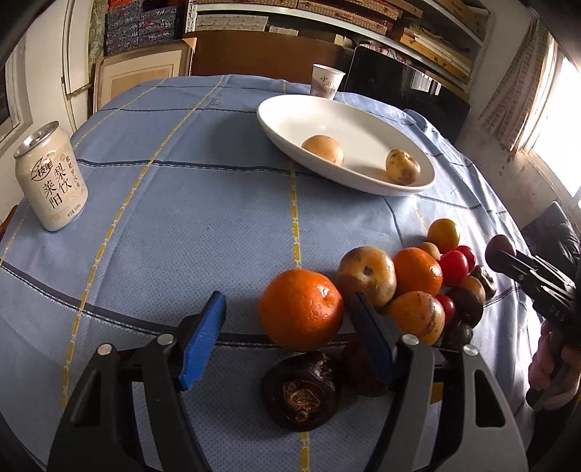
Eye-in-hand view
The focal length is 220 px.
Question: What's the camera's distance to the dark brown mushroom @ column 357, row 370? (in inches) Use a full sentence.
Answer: The estimated depth of the dark brown mushroom @ column 357, row 370 from the camera is 3.8 inches.

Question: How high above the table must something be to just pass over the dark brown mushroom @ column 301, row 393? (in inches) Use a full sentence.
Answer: The top of the dark brown mushroom @ column 301, row 393 is 0.9 inches above the table.

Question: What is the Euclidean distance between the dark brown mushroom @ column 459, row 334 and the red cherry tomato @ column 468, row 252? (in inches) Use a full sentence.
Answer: Measured point to point, the dark brown mushroom @ column 459, row 334 and the red cherry tomato @ column 468, row 252 are 4.3 inches apart.

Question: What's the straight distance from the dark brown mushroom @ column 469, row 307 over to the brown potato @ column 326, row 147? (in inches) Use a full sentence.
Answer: Taking depth into account, the dark brown mushroom @ column 469, row 307 and the brown potato @ column 326, row 147 are 7.5 inches apart.

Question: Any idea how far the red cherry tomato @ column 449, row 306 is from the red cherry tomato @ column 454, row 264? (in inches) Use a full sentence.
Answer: The red cherry tomato @ column 449, row 306 and the red cherry tomato @ column 454, row 264 are 1.5 inches apart.

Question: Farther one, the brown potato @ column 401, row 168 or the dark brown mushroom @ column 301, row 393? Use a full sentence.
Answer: Of the brown potato @ column 401, row 168 and the dark brown mushroom @ column 301, row 393, the more remote from the camera is the brown potato.

